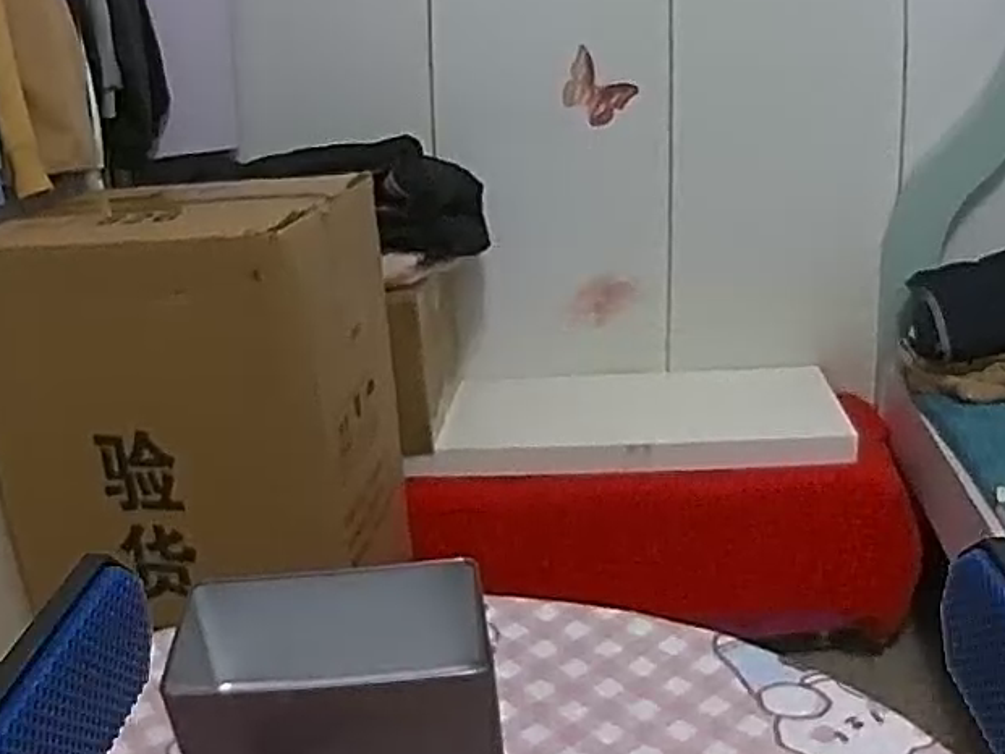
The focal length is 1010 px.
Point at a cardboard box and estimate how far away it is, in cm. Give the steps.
Position in the image: (421, 303)
Opposite edges: (428, 264), (428, 452)
Size in pixels = 452 - 264 = 188 px
Physical size ~ 28.6 cm
Depth = focal length * physical size / size in pixels = 1010 * 28.6 / 188 = 153.6 cm
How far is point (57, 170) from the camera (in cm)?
124.7
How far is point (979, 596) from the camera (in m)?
0.10
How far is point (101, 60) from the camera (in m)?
1.41
